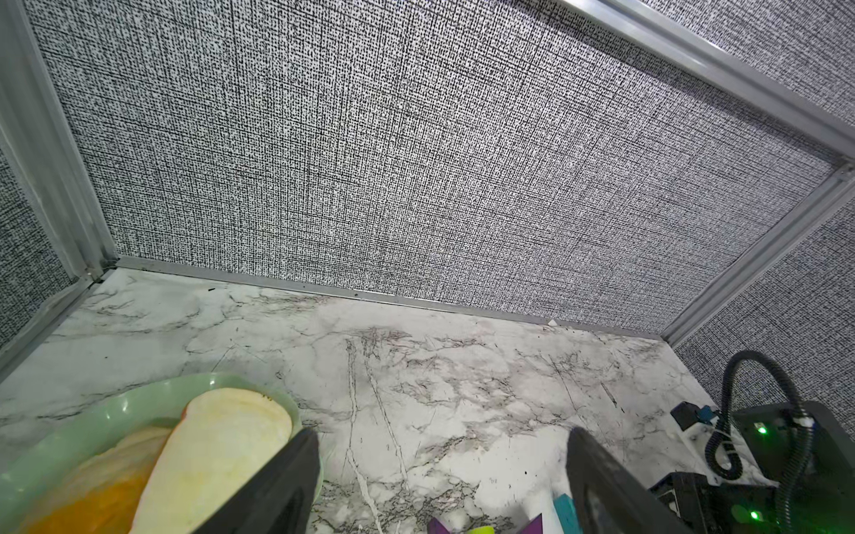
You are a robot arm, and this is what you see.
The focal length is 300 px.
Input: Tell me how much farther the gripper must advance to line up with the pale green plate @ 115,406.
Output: 12.7 centimetres
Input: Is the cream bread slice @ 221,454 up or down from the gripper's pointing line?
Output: Down
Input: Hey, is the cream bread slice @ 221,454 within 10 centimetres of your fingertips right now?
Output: No
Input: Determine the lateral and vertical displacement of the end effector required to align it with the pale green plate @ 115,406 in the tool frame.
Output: Left by 28.9 centimetres, down by 13.5 centimetres
